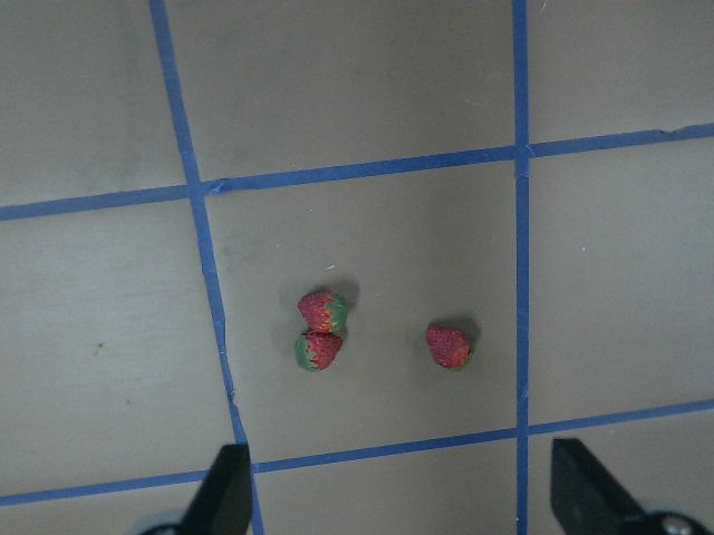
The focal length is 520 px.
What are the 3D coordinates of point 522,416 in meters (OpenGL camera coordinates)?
(0.141, -0.127, -0.445)

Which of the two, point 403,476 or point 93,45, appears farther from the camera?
point 403,476

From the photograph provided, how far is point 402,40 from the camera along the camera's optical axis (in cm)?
34.8

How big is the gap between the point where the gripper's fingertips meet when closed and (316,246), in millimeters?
243

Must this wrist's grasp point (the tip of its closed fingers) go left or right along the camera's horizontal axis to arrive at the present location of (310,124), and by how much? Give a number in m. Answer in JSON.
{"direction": "left", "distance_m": 0.046}

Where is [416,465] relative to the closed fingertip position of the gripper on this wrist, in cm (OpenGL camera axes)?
(3.8, -11.4, -29.2)

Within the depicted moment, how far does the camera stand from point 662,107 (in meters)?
0.37

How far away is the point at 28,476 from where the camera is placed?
42.7 cm

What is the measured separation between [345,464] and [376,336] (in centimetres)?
12.3

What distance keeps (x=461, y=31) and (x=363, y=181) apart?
120 mm

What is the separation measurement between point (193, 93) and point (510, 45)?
218mm

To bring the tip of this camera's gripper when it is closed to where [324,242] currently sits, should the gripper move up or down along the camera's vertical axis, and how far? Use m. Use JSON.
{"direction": "up", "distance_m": 0.078}

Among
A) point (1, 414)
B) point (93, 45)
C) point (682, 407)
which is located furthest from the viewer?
point (682, 407)

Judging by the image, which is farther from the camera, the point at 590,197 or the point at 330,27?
the point at 590,197

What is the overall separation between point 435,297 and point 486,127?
13.2 cm

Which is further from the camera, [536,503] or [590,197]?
[536,503]

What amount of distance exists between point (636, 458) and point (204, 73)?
482mm

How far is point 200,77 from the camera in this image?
0.35 m

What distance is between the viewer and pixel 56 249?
37.3cm

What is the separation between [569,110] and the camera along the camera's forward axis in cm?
37.0

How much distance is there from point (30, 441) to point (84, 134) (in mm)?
254

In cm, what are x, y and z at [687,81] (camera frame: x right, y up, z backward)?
(23.6, 13.4, -36.9)

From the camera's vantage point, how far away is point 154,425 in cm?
42.2

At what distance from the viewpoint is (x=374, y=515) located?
46.5cm

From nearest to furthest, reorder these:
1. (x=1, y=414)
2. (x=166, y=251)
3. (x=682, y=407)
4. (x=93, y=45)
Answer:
(x=93, y=45), (x=166, y=251), (x=1, y=414), (x=682, y=407)

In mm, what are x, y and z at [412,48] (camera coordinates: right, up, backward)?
(36, 149, -350)

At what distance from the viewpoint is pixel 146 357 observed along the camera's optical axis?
0.40 meters
